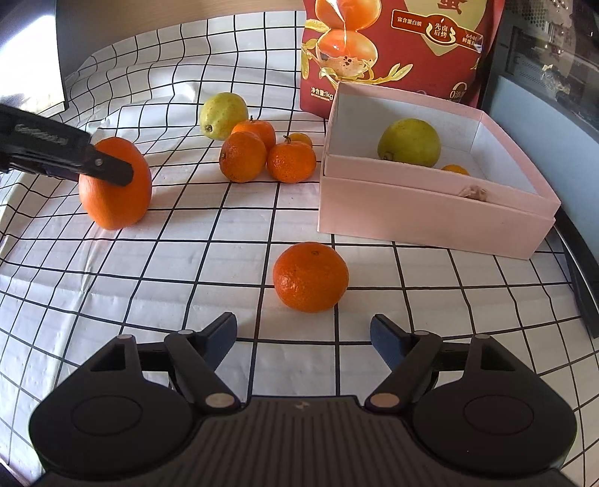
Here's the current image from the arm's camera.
Is pixel <352, 255> less than 0.35 metres from the camera?
yes
Give the pixel coordinates of a mandarin.
<310, 277>
How far is the tall red snack bag at <393, 49> from where the picture was taken? Round it.
0.25 metres
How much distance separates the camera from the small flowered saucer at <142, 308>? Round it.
I don't see any small flowered saucer in this image.
please estimate depth for pixel <173, 328>
Round it.
0.16 metres
